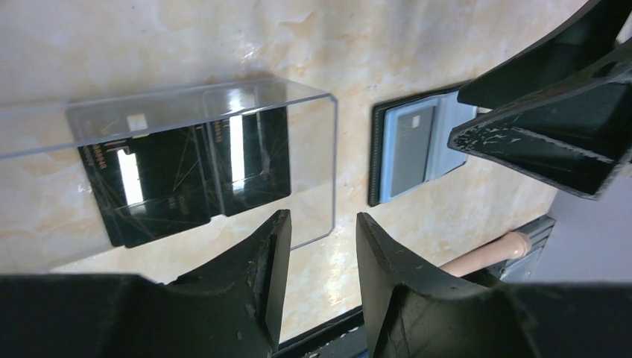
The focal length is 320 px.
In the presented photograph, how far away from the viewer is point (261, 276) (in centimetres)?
8.1

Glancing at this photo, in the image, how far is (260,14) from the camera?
7.65 inches

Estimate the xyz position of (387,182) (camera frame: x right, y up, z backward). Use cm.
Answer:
(6.4, -0.3, -31.2)

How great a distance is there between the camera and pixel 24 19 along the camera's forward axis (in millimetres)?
140

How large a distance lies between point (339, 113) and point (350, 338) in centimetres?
30.3

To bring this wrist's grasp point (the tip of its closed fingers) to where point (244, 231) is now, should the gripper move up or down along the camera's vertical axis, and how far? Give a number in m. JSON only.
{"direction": "down", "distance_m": 0.022}

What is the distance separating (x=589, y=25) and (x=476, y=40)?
140mm

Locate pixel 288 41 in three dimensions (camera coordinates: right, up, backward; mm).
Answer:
(-21, 90, -211)

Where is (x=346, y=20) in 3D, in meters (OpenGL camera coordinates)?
(0.018, 0.113, -0.228)

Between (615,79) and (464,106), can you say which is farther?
(464,106)

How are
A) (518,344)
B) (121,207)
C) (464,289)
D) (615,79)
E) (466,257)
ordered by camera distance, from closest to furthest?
(518,344) → (464,289) → (615,79) → (121,207) → (466,257)

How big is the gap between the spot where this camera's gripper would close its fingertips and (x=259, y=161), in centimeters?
9.4

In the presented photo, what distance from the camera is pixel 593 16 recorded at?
185 millimetres

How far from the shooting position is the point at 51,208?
0.566 feet

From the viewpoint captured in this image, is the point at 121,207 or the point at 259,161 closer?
the point at 121,207

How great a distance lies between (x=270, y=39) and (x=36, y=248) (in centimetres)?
18.1

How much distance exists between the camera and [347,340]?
412mm

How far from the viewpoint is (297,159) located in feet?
0.834

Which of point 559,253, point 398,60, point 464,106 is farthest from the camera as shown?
point 559,253

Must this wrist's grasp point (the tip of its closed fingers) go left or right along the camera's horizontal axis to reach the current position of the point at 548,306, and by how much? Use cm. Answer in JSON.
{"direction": "right", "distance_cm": 2.2}

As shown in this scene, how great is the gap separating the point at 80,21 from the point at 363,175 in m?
0.230

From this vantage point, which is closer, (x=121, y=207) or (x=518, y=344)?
(x=518, y=344)

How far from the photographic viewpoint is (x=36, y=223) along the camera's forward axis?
0.172 m

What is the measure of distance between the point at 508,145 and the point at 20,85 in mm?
249

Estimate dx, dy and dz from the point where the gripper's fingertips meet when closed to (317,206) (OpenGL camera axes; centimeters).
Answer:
(-0.4, -0.5, -13.8)

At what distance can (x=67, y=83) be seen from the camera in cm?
15.6

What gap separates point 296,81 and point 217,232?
124 millimetres
